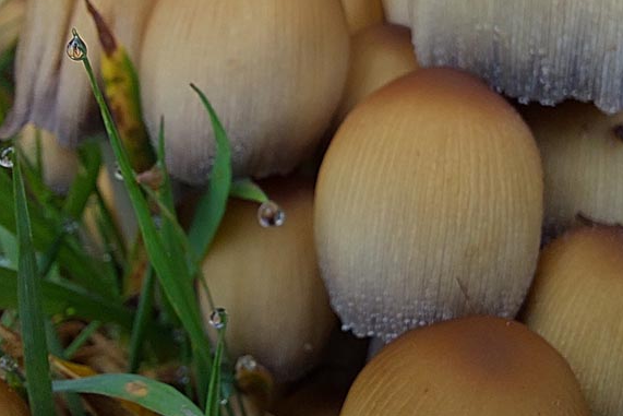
how far away is the surface at <451, 12> from the camera in this shot
A rough figure will do. Reply in plain English.
=> From the lens, the surface at <451, 12> is about 14 centimeters away.
how far away is the grass blade at <212, 193> from the camera in this shot
A rough figure will do. Reply in plain English.
=> From the lens, the grass blade at <212, 193> is about 15 centimeters away.
how far away is the blade of grass with droplet at <154, 242> from the camera in this shot
A rough figure will do. Reply in plain English.
=> From the lens, the blade of grass with droplet at <154, 242> is about 13 centimeters away.
how far away is the surface at <572, 55> from the camera in this shot
A rough figure will do. Reply in plain English.
=> From the lens, the surface at <572, 55> is about 14 centimeters away.
how far away is the surface at <177, 120> from the camera in this shot
A rough figure will do. Reply in plain English.
=> From the lens, the surface at <177, 120> is about 15 centimeters away.
how far away is the surface at <296, 327> from the camera in this shot
A rough figure will do. Reply in plain English.
=> From the lens, the surface at <296, 327> is about 15 centimeters away.
What's the straight distance from the blade of grass with droplet at <154, 242> over to the surface at <572, 55>? A rough figure will do. Reply in plain English.
=> In the real scene, the blade of grass with droplet at <154, 242> and the surface at <572, 55> are separated by 5 centimeters, point to point.
Determine the distance from the surface at <177, 120> to the grass blade at <212, 193>. A rough figure will do. Reply in plain English.
=> From the surface at <177, 120> to the grass blade at <212, 193> it is 1 centimeter.
